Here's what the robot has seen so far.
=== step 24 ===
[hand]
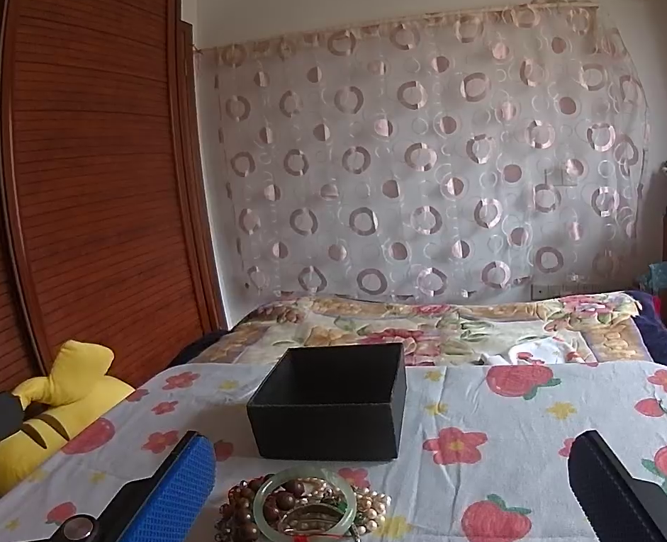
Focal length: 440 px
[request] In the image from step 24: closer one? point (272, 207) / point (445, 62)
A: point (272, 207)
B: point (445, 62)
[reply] B
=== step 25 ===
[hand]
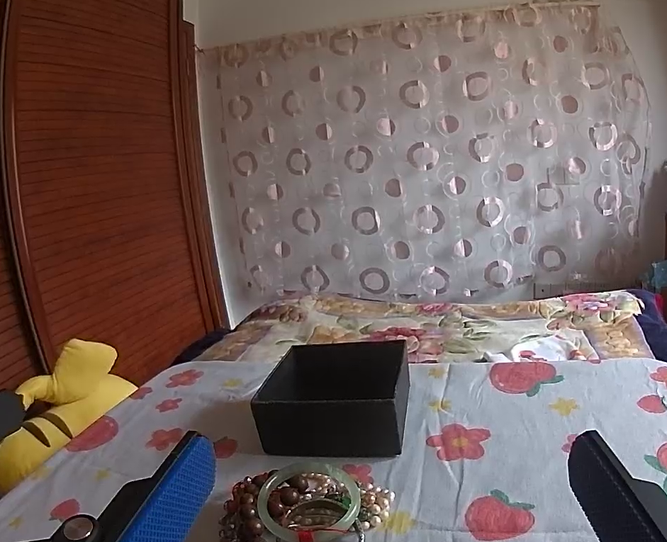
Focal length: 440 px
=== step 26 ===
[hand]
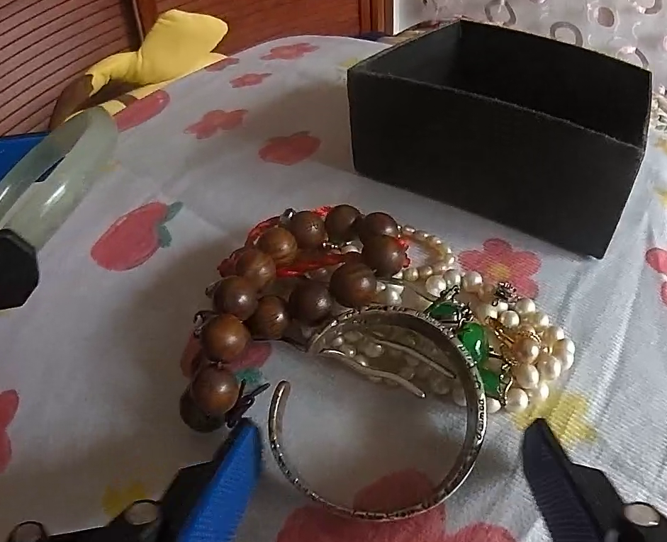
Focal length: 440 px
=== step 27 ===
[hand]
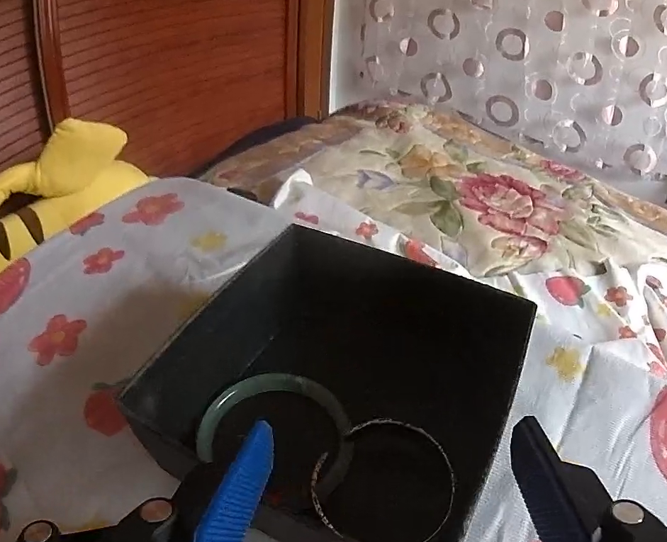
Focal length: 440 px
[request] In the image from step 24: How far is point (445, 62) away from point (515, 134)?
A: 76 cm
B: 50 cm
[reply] B
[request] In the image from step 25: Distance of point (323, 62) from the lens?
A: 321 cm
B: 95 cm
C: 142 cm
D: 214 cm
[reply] D
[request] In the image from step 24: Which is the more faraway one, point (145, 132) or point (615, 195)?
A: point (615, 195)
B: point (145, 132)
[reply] A
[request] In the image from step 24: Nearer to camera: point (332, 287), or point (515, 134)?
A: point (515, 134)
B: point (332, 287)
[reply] A
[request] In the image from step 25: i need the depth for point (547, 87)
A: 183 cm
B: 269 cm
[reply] A
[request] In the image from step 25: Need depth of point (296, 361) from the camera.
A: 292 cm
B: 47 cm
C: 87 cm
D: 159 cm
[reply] B
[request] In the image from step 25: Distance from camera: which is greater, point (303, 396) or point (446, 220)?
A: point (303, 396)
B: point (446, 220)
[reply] B
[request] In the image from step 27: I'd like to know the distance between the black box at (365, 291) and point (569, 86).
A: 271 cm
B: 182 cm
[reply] B
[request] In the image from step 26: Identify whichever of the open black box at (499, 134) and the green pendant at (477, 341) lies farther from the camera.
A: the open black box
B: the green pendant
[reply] A
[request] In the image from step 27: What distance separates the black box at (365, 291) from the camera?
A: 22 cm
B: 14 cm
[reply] A
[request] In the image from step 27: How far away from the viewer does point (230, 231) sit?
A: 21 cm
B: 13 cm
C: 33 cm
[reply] C
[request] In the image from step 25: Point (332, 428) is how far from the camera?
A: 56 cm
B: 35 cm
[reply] B
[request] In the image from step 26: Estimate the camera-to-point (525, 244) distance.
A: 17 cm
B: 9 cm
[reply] A
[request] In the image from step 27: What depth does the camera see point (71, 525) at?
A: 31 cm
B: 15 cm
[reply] B
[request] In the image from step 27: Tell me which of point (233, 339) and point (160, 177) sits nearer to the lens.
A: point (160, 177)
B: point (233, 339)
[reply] B
